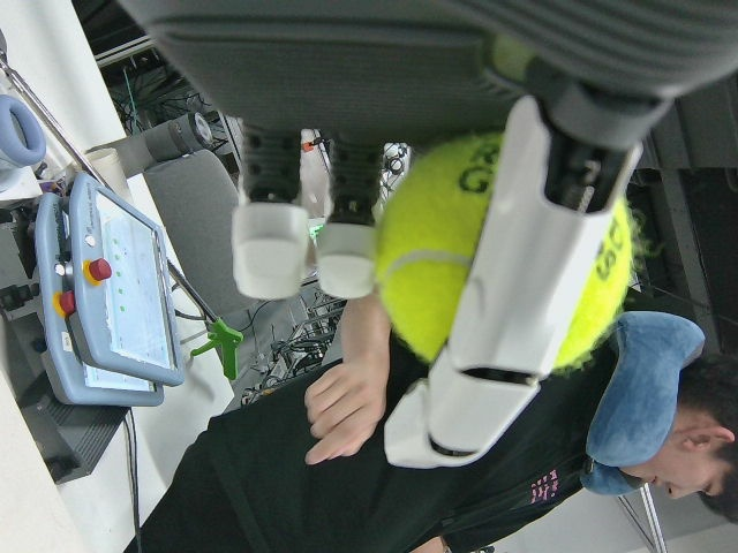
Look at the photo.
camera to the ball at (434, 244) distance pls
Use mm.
104 millimetres
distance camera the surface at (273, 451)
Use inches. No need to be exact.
34 inches
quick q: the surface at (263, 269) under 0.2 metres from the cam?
Yep
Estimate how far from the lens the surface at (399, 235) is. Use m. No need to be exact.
0.11 metres
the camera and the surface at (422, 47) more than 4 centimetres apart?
Yep
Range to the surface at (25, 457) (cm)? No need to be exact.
56 centimetres
